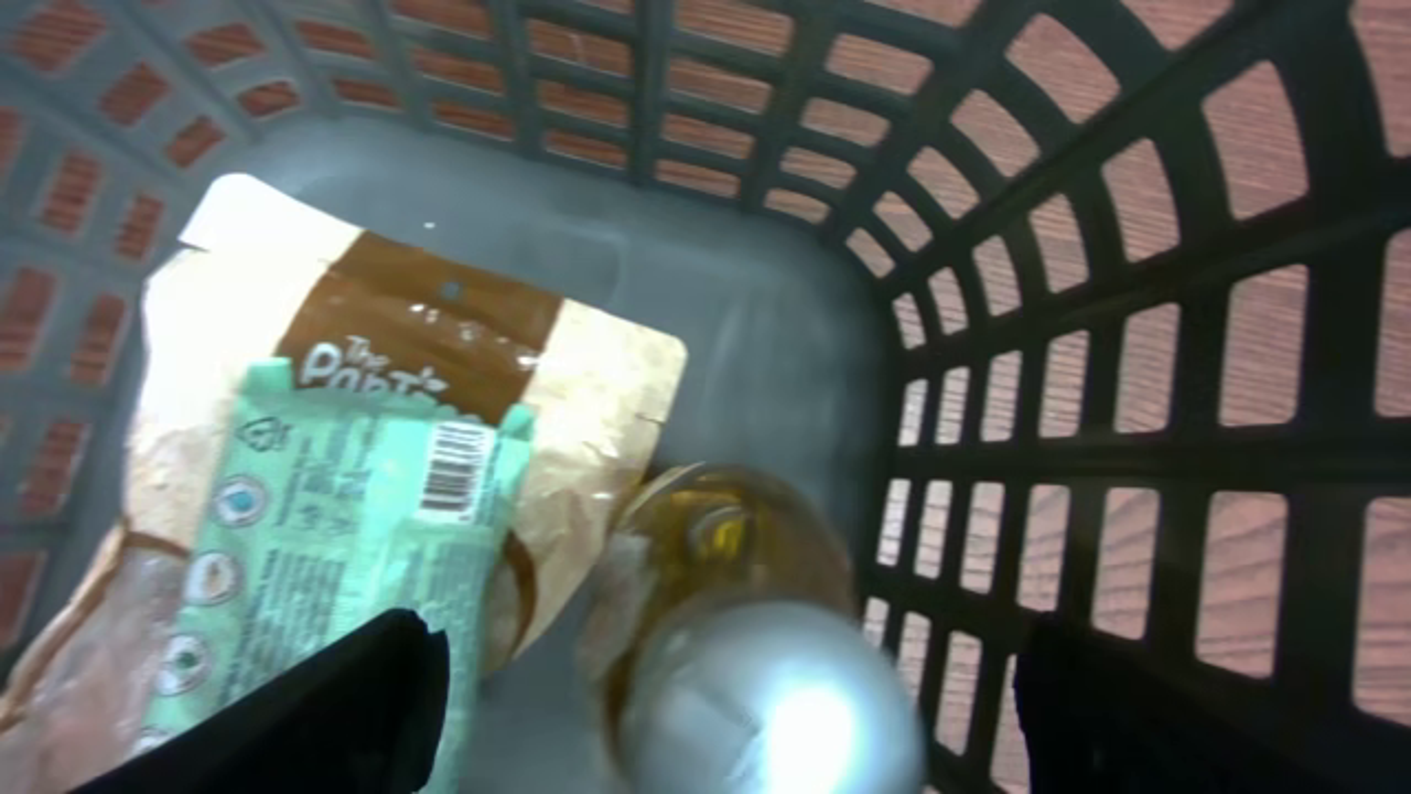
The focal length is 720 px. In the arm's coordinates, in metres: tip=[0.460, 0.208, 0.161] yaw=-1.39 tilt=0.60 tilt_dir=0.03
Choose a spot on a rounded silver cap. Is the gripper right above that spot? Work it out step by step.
Rounded silver cap: at (772, 709)
Going straight down, the gripper lands at: (699, 652)
Gap right in the image ≈ 0.004 m
Gap up in the image ≈ 0.000 m
Image right, in the arm's axes = (cos(yaw), sin(yaw)) = (cos(-1.39), sin(-1.39)) = (0.180, -0.984)
Image up, in the arm's axes = (-sin(yaw), cos(yaw)) = (0.984, 0.180)
Move = gap right · image right + gap up · image up = 0.004 · (0.180, -0.984) + 0.000 · (0.984, 0.180) = (0.001, -0.004) m
New position = tip + move = (0.460, 0.208) + (0.001, -0.004) = (0.461, 0.204) m
Distance to move = √(0.001² + (-0.004)²) = 0.004 m
Lined up (within 0.02 m)? 0.004 < 0.02, so yes
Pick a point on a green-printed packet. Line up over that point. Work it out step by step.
Green-printed packet: at (356, 521)
Going straight down, the gripper lands at: (699, 652)
Gap right in the image ≈ -0.080 m
Gap up in the image ≈ 0.013 m
Image right, in the arm's axes = (cos(yaw), sin(yaw)) = (cos(-1.39), sin(-1.39)) = (0.180, -0.984)
Image up, in the arm's axes = (-sin(yaw), cos(yaw)) = (0.984, 0.180)
Move = gap right · image right + gap up · image up = -0.080 · (0.180, -0.984) + 0.013 · (0.984, 0.180) = (-0.002, 0.081) m
New position = tip + move = (0.460, 0.208) + (-0.002, 0.081) = (0.458, 0.289) m
Distance to move = √((-0.002)² + 0.081²) = 0.081 m
Lined up to begin with (within 0.02 m)? 0.081 ≥ 0.02, so no
